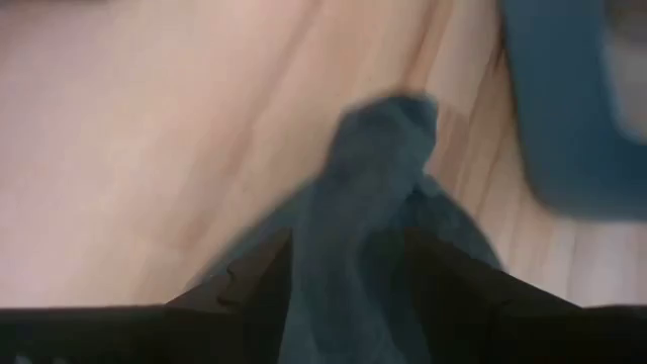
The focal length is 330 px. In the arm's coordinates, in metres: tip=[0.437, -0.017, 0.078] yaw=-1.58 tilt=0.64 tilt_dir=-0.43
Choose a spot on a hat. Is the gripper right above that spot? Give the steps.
Hat: at (360, 192)
Going straight down, the gripper lands at: (321, 243)
Gap right in the picture ≈ 0.016 m
Gap up in the picture ≈ 0.022 m
Picture right, in the arm's axes = (cos(yaw), sin(yaw)) = (cos(-1.58), sin(-1.58)) = (-0.009, -1.000)
Picture up, in the arm's axes = (-sin(yaw), cos(yaw)) = (1.000, -0.009)
Move = gap right * picture right + gap up * picture up = 0.016 * (-0.009, -1.000) + 0.022 * (1.000, -0.009) = (0.022, -0.016) m
New position = tip + move = (0.437, -0.017) + (0.022, -0.016) = (0.459, -0.033) m
Length of the move = sqrt(0.022^2 + (-0.016)^2) = 0.027 m
Lined up (within 0.02 m)? 0.027 >= 0.02, so no
